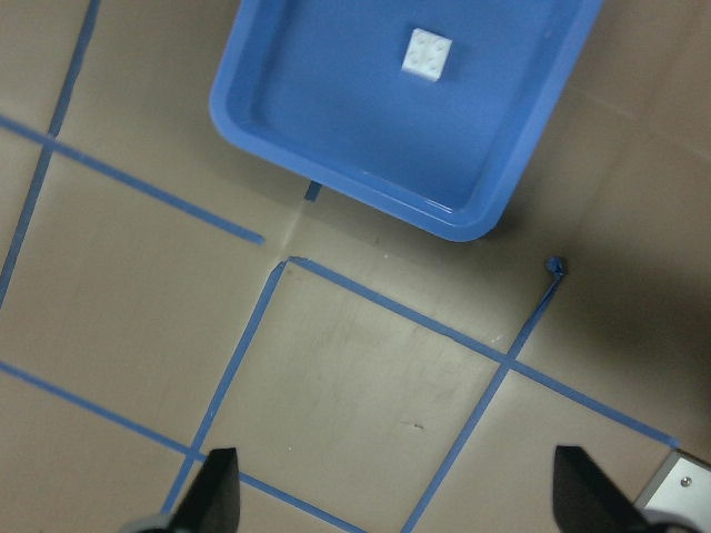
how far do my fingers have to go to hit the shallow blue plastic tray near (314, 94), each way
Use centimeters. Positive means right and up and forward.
-5.3, +17.6, +31.6

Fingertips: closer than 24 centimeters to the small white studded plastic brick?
Nope

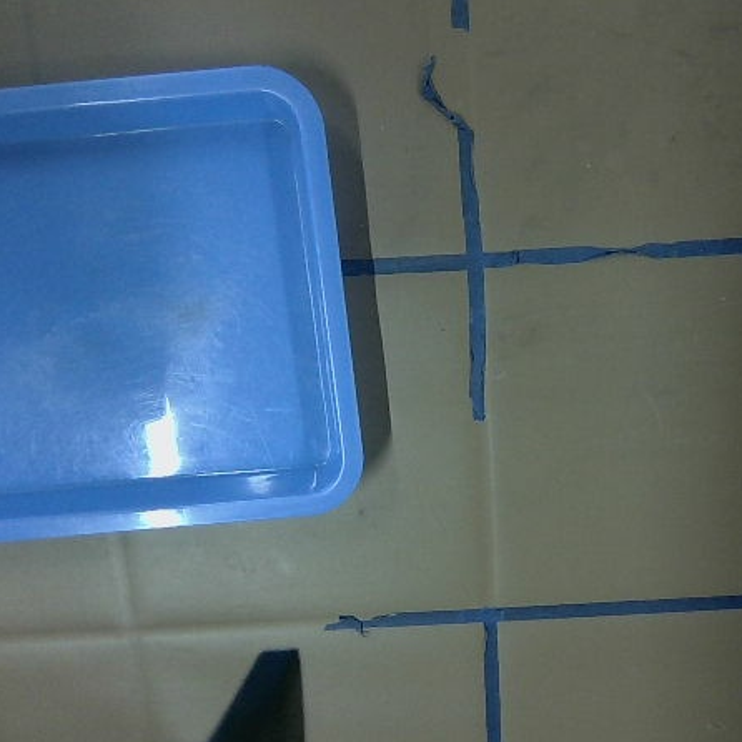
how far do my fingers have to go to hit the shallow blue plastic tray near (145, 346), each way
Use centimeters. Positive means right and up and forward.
-22.2, +4.5, +33.5

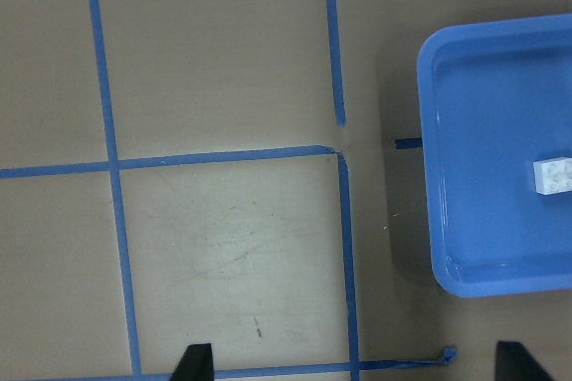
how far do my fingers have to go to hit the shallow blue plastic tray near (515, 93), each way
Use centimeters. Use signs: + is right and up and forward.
+18.5, +11.2, +32.9

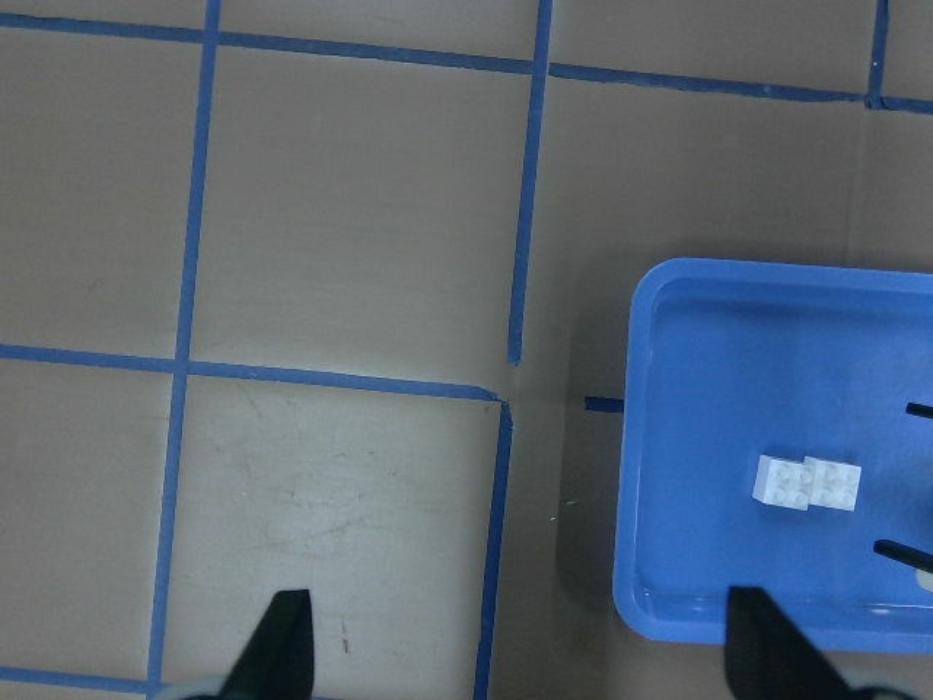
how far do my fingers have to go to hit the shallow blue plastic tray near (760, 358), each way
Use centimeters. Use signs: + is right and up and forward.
+19.8, +1.5, +34.1

